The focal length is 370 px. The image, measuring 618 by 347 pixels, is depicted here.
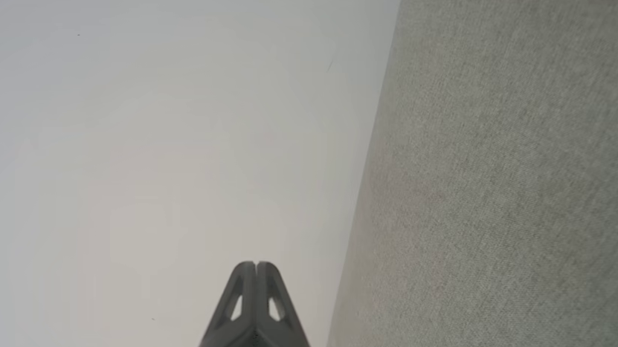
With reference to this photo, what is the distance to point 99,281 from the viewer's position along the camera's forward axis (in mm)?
526

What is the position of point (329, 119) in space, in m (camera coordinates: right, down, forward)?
(0.026, -0.076, 0.554)

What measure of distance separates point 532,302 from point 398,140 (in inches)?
6.32

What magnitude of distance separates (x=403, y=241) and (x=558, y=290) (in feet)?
0.431

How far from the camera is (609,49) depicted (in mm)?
140

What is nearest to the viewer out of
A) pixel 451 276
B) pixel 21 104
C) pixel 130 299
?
pixel 451 276

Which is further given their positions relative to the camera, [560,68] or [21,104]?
[21,104]

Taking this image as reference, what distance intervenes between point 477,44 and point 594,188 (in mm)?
101

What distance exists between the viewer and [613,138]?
13.6cm

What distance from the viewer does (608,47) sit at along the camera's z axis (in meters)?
0.141

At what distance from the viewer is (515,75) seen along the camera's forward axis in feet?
0.597

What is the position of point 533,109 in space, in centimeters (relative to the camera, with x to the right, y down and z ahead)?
(9.2, -2.6, 17.0)

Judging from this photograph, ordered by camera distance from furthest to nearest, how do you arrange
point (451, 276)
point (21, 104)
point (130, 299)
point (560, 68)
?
point (130, 299) > point (21, 104) > point (451, 276) > point (560, 68)

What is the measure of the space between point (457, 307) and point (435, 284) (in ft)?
0.074

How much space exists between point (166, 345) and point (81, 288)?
17.8cm

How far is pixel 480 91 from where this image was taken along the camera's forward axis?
207 mm

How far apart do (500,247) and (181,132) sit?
1.364 feet

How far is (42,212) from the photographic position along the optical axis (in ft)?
1.544

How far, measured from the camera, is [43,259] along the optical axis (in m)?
0.492

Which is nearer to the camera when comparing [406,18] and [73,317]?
[406,18]

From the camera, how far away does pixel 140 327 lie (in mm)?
570

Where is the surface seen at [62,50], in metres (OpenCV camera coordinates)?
(-0.297, -0.151, 0.419)

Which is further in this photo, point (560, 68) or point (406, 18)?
point (406, 18)
